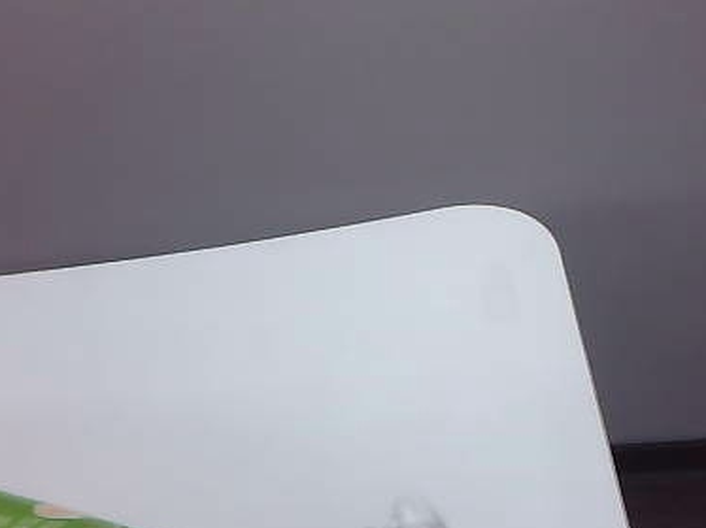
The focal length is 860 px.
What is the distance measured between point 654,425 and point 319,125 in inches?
23.35

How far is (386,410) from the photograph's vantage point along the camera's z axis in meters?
0.38

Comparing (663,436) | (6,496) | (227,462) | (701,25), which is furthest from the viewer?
(663,436)

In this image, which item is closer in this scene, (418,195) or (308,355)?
(308,355)

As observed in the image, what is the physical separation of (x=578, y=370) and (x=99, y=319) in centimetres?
24.1

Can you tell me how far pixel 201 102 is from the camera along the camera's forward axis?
0.80 m

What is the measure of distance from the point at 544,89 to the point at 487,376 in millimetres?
446

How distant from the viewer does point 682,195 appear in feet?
2.69

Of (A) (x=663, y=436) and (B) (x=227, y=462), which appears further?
(A) (x=663, y=436)

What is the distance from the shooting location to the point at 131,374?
420mm

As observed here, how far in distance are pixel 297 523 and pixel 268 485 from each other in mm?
23

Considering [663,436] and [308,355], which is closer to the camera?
[308,355]

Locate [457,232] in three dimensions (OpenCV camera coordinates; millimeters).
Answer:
(57, -17, 466)

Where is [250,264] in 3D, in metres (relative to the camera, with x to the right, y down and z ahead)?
(-0.055, 0.000, 0.472)

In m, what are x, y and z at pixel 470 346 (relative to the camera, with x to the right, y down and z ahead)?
(0.055, 0.038, 0.398)

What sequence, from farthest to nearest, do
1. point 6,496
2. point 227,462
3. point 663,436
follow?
point 663,436, point 227,462, point 6,496

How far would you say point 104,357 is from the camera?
0.43 meters

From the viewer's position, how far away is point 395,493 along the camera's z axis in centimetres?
34.1

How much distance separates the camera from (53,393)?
16.44 inches

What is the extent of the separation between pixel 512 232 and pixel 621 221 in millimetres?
429

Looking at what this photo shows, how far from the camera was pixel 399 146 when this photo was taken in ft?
2.65

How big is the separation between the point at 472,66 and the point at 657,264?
0.30 metres

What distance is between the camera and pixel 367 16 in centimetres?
72.9
